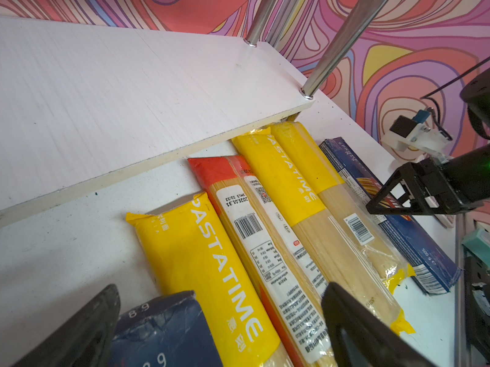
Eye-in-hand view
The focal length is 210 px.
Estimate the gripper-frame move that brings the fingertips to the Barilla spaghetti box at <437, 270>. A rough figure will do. right by 31 cm, then down by 15 cm, then forward by 14 cm
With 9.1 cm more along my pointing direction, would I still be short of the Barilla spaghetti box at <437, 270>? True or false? true
